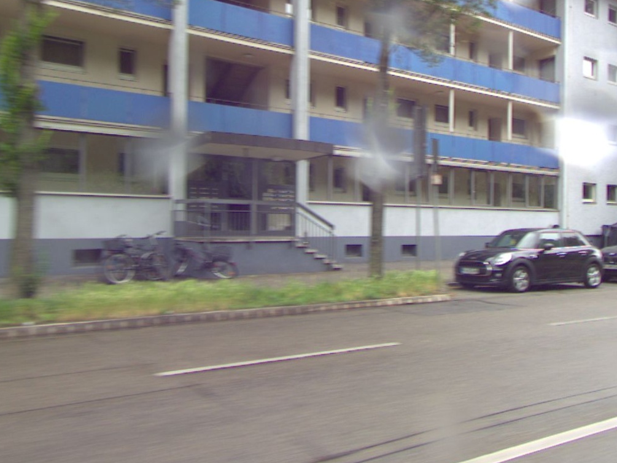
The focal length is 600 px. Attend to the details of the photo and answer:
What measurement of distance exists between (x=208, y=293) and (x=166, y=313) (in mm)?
1093

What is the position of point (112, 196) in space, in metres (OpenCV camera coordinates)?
(-4.69, -0.80, 14.23)

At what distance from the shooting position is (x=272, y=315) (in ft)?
31.4

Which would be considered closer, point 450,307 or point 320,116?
point 450,307

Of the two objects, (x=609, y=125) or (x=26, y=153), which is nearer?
(x=26, y=153)

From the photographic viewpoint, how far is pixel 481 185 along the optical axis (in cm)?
2486

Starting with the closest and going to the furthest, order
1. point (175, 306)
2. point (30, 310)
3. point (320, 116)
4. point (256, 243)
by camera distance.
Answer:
point (30, 310) → point (175, 306) → point (256, 243) → point (320, 116)

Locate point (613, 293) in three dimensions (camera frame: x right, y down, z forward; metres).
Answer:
(6.21, 1.22, 12.66)

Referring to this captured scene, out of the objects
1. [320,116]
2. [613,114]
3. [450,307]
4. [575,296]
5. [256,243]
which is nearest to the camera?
[450,307]

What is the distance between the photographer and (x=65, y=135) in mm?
14754

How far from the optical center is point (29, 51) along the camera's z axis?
870 cm

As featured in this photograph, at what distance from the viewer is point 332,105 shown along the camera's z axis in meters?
20.0

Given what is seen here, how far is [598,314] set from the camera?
9.81m

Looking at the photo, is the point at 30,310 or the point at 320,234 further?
the point at 320,234

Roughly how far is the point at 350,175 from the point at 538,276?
7.84m

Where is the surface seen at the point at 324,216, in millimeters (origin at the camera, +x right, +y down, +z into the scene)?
(476, -441, 18277)

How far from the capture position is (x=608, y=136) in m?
28.5

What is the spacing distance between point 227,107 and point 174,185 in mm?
2640

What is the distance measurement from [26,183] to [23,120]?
34.5 inches

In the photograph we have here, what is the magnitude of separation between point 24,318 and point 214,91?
12051 mm

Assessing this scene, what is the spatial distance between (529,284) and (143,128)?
9.98 metres

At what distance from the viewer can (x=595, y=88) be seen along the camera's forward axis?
1080 inches

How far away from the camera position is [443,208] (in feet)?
70.5
